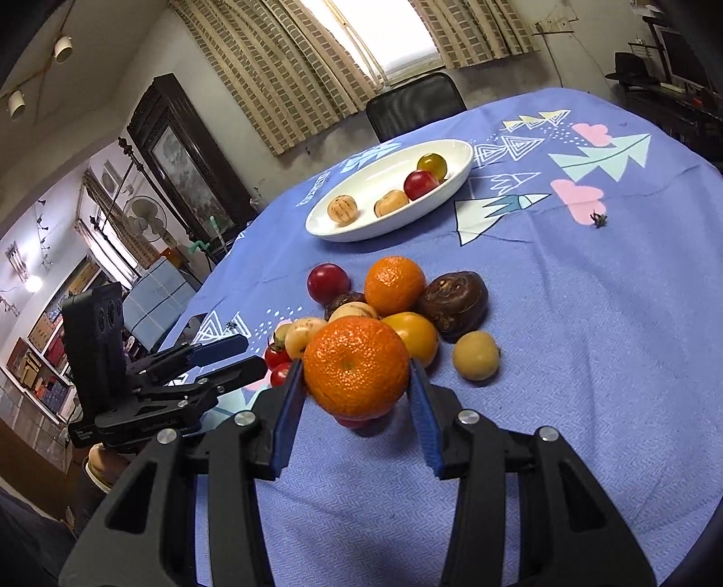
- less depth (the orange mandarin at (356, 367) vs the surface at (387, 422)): The orange mandarin at (356, 367)
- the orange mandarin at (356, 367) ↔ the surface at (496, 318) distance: 110 millimeters
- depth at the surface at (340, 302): 232 millimeters
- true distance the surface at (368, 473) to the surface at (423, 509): 40 millimeters
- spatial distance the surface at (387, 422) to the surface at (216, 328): 318 millimeters
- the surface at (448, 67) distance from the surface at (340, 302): 1264 millimeters
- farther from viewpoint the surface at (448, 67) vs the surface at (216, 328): The surface at (448, 67)
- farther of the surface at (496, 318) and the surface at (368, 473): The surface at (496, 318)
